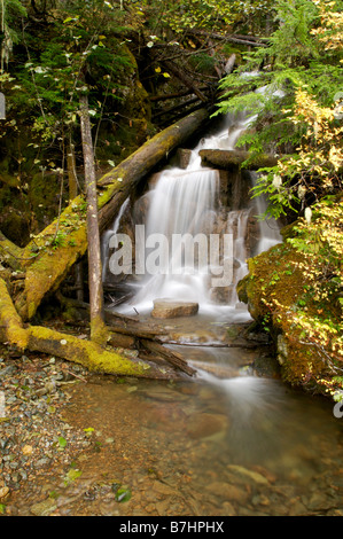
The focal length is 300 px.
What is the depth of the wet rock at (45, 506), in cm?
221.1
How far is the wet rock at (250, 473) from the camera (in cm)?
280.9
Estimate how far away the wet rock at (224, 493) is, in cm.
256.6
